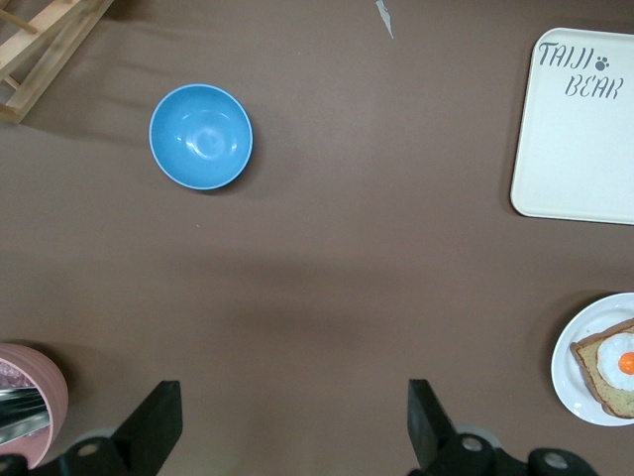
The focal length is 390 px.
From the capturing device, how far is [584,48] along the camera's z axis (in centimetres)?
54.2

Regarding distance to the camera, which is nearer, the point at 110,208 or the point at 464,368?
the point at 110,208

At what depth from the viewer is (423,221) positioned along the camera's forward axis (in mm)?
577

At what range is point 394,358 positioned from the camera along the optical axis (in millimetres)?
610

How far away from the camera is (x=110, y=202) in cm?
56.0

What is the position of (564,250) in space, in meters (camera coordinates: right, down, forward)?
(0.378, 0.012, 0.590)

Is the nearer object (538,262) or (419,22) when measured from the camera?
(419,22)

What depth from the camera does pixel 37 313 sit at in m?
0.583

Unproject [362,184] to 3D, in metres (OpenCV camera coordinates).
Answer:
(0.062, -0.085, 0.566)

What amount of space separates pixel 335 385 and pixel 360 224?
261 mm

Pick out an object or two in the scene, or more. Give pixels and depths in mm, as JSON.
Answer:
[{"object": "plate", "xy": [577, 385], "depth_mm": 608}]

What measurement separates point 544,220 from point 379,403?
38.5 cm

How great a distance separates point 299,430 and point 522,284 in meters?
0.427

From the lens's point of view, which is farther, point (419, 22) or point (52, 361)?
point (52, 361)

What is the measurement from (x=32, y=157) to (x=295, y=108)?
15.17 inches

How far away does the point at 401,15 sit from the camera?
53.0 centimetres

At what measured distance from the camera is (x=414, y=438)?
5.45 inches

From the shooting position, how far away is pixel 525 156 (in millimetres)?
564
